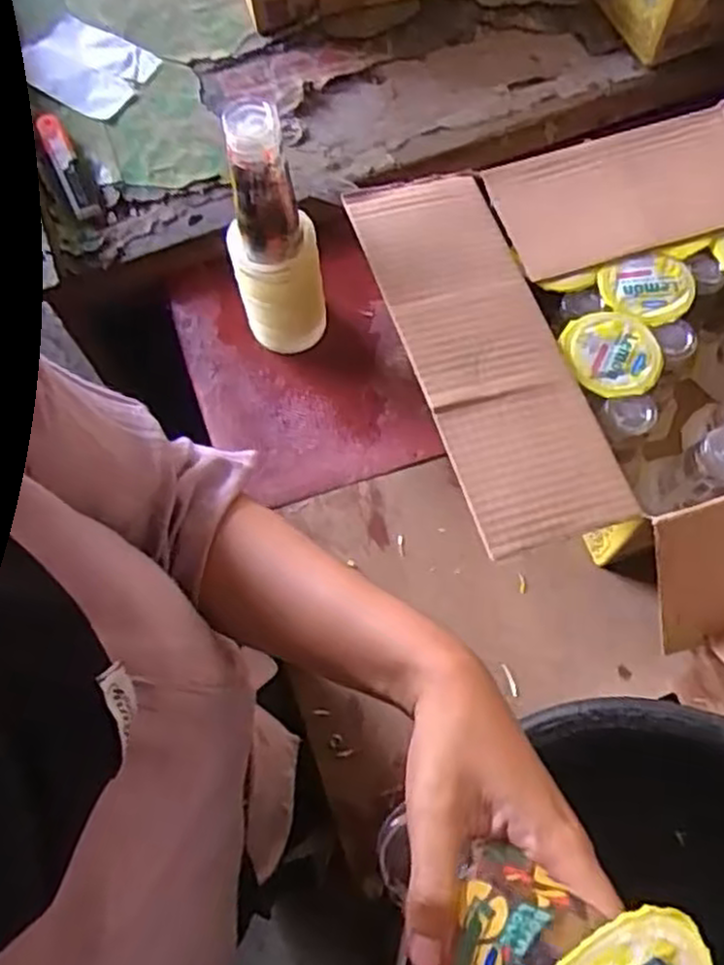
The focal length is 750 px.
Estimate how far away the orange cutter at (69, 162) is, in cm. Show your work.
Opposite edges: (42, 113), (95, 219)
Real span across the line of sight ≈ 12.2 cm
Span in the image = √((95 - 42)² + (219 - 113)²) = 119 px
Distance = focal length × real span / span in the image = 750 × 12.2 / 119 = 76.9 cm
